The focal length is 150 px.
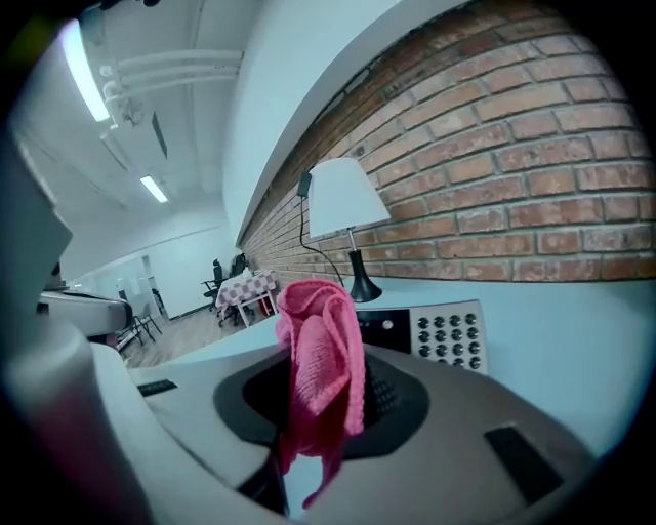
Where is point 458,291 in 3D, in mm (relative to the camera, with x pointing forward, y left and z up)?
(293, -307, -72)

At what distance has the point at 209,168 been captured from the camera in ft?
8.19

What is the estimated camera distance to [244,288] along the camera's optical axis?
143.1 cm

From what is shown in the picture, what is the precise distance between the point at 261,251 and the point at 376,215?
5.982 feet

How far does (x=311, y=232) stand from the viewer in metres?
0.38

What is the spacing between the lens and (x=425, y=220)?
0.36m

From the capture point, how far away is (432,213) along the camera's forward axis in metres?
0.34

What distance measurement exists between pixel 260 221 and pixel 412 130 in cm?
155.7

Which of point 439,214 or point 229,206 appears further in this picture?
point 229,206

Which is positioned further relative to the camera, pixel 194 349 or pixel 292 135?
pixel 194 349

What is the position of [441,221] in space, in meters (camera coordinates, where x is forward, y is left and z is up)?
(0.329, -0.286, 0.098)

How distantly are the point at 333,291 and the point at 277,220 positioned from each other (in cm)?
119.1

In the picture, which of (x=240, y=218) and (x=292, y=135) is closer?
(x=292, y=135)

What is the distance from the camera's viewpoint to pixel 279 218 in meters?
1.13

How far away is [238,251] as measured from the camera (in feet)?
12.18

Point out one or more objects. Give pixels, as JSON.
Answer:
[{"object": "cloth", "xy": [319, 360]}]

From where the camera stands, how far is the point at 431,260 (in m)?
0.38

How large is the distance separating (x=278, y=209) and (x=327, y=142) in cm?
68.2
